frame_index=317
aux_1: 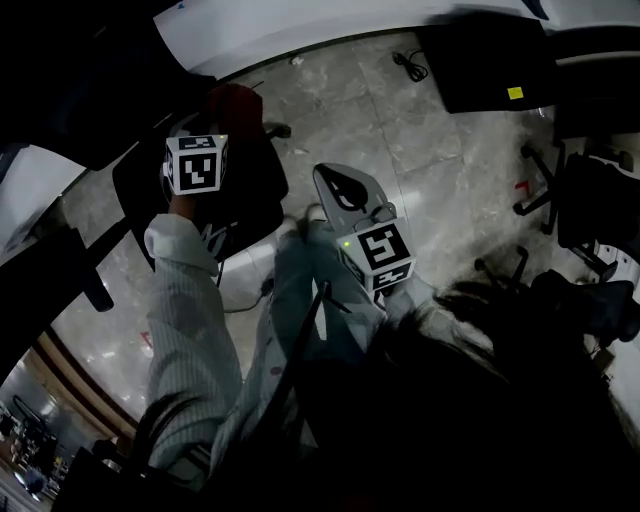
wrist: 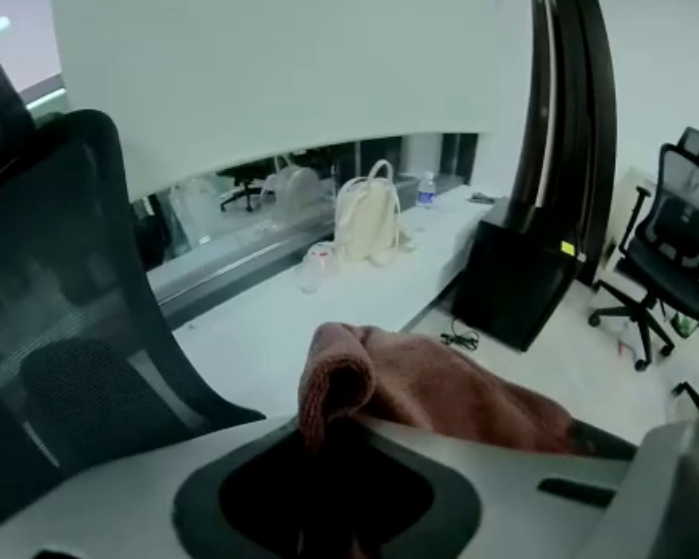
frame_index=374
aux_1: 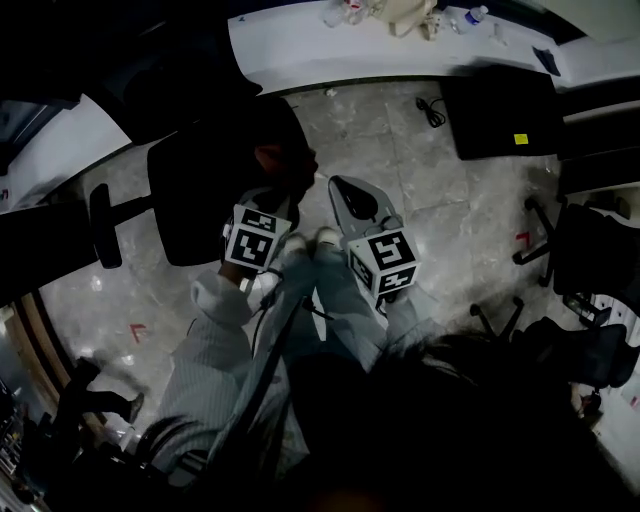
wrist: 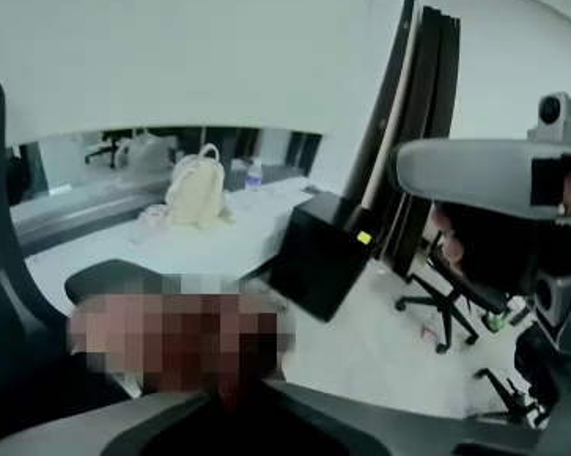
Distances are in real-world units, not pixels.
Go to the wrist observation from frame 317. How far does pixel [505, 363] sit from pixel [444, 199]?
approx. 87.0 cm
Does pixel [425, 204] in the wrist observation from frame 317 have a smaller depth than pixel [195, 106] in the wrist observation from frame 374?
nope
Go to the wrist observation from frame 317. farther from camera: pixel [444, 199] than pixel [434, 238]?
yep
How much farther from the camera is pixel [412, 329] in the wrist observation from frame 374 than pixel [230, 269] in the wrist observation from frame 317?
65.8 cm
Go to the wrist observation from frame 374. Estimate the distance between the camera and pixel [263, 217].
approx. 112.3 cm
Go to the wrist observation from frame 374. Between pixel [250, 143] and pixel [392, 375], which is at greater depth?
pixel [250, 143]
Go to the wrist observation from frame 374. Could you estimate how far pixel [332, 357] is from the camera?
approx. 101.8 cm
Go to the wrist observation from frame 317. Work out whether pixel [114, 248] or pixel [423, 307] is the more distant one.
pixel [423, 307]
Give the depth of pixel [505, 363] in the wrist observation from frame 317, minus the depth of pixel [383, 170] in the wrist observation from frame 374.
-86.0 cm
